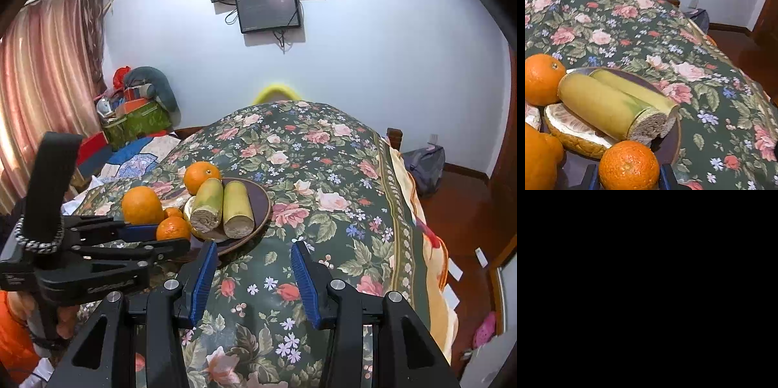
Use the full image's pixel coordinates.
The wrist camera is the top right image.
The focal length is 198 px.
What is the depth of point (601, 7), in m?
0.394
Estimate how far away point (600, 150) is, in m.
0.160
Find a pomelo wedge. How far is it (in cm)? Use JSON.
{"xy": [576, 132], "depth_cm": 16.3}
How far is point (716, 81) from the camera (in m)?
0.269
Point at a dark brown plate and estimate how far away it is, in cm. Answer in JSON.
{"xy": [670, 144], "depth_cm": 17.2}
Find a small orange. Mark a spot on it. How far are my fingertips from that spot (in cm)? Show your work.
Where the fingertips would meet: at (630, 171), depth ≈ 13.1 cm
Small orange: at (628, 171), depth ≈ 10.4 cm
Ahead = object depth - fingertip depth = 10.4 - 13.1 = -2.7 cm
Right of the fingertips ≈ -0.1 cm
Down from the fingertips ≈ -0.7 cm
Total distance = √(ahead² + right² + down²) = √((-2.7)² + (-0.1)² + (-0.7)²) = 2.8 cm
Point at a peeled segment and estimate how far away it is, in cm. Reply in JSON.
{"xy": [529, 113], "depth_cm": 18.5}
